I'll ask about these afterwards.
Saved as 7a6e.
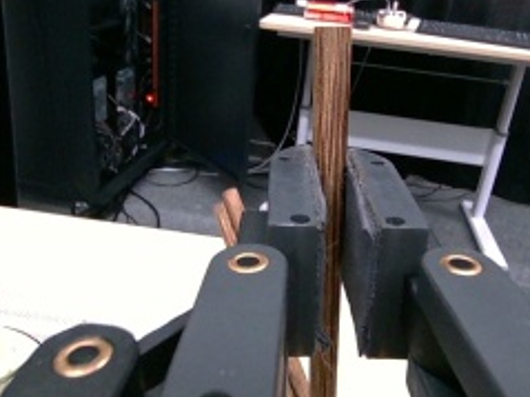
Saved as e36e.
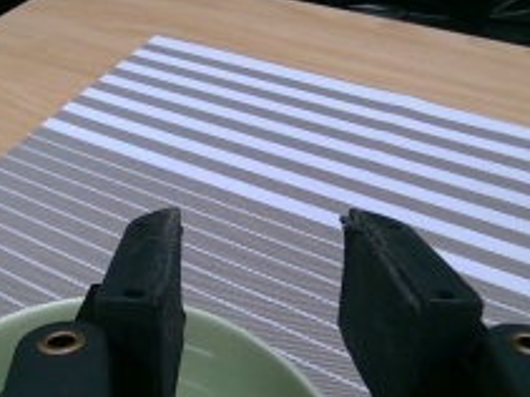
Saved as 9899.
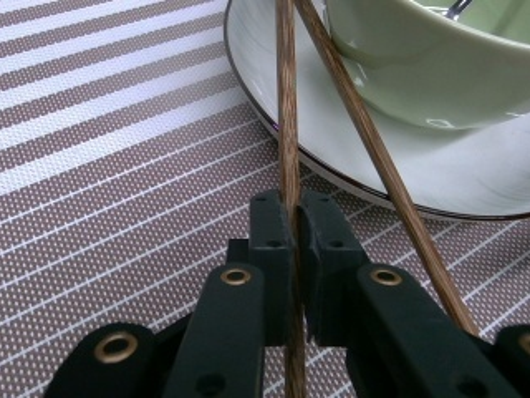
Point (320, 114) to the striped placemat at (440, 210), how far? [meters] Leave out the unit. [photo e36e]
0.116
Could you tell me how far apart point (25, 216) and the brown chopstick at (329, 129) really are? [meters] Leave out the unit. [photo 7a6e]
0.557
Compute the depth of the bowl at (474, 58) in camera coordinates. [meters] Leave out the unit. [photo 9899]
0.110
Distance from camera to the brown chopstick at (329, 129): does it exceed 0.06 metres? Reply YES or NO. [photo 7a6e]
YES
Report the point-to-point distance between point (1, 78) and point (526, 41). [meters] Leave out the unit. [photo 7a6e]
1.489
